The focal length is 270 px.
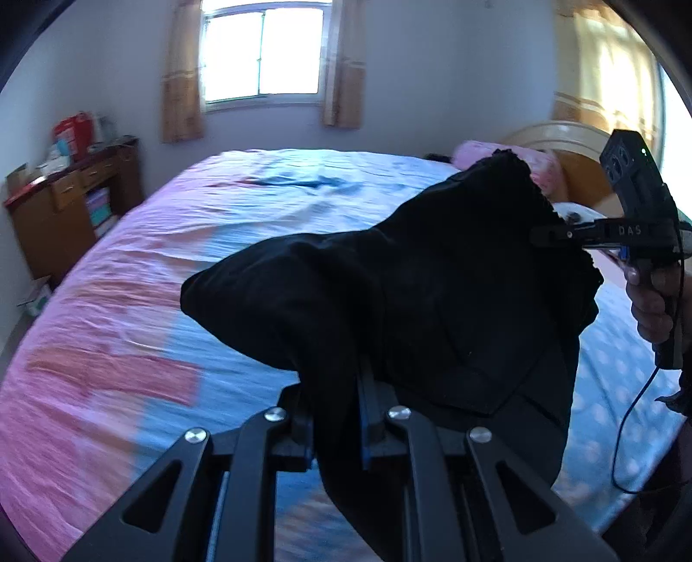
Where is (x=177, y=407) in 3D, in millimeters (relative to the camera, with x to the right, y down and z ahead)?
(-140, 97, 183)

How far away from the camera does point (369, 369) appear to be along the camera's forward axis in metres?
0.097

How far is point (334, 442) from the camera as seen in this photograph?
81mm

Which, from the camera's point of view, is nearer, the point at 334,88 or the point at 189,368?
the point at 189,368

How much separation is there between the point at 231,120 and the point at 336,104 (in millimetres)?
843

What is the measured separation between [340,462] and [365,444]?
0.025 meters

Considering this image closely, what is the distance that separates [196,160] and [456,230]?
230.1cm

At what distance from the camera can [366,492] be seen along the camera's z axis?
0.257 feet

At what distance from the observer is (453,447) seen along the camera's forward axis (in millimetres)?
63

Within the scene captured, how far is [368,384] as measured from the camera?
0.289 ft

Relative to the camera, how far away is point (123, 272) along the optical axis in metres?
0.282

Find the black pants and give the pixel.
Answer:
(433,294)

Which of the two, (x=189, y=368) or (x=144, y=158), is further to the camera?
(x=144, y=158)

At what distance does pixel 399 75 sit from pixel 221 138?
1582 mm

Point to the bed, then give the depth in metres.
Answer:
(143, 277), 0.287 metres

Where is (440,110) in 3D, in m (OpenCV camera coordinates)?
(0.913, -1.663, 1.820)

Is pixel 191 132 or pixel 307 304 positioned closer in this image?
pixel 307 304

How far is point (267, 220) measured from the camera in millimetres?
458

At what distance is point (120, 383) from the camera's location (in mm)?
180
